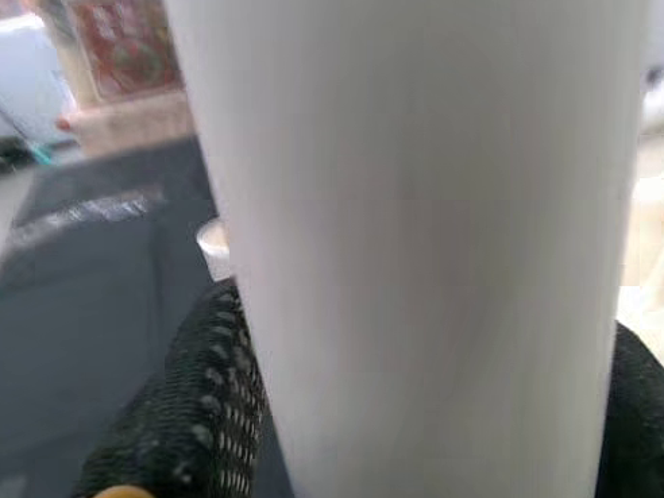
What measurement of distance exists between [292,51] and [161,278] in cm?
40.3

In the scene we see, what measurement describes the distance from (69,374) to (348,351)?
0.34 metres

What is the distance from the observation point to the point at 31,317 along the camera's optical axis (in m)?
0.41

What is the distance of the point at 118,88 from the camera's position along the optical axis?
107.5cm

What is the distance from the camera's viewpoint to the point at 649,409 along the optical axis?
59 mm

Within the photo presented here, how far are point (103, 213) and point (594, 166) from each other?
0.57m

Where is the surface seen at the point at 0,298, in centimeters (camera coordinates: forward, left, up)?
(44.8, 26.9, -4.1)

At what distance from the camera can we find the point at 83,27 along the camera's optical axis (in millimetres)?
1013

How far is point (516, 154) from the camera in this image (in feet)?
0.16

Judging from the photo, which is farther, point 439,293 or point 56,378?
point 56,378

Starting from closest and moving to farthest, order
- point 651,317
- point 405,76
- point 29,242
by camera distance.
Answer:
1. point 405,76
2. point 651,317
3. point 29,242

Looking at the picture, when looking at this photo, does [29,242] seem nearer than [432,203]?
No

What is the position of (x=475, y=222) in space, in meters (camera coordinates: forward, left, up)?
(0.051, -0.014, 0.002)

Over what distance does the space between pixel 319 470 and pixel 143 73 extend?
44.66 inches

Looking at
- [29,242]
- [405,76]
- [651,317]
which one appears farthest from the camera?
[29,242]

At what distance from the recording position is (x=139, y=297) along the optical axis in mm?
408

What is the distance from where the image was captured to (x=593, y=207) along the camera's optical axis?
0.05 m

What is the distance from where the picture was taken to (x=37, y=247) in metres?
0.52

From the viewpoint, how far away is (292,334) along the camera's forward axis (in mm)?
57

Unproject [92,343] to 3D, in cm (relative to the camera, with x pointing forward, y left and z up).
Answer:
(36.9, 16.1, -6.4)

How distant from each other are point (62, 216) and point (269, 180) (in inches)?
23.25

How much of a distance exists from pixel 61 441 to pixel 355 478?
290mm

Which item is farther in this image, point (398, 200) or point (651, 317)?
point (651, 317)
